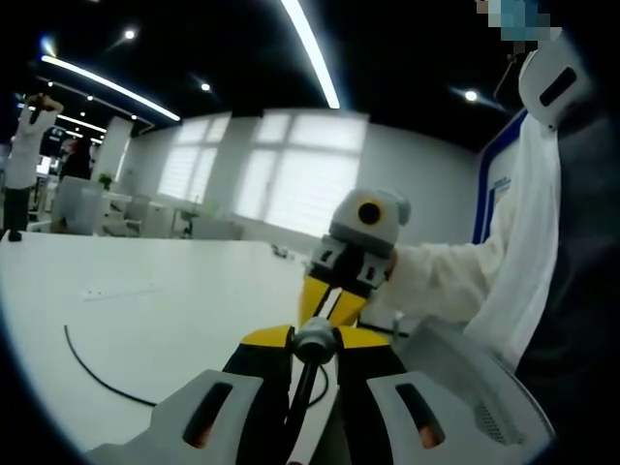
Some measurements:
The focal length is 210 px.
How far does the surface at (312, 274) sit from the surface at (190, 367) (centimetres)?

about 31.6 centimetres

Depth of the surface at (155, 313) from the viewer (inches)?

about 14.5 inches

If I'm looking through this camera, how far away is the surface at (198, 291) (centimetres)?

about 59.0 centimetres

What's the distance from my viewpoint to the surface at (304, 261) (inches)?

about 67.6 inches

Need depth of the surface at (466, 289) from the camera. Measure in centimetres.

about 24.8 centimetres

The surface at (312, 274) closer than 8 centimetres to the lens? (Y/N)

N

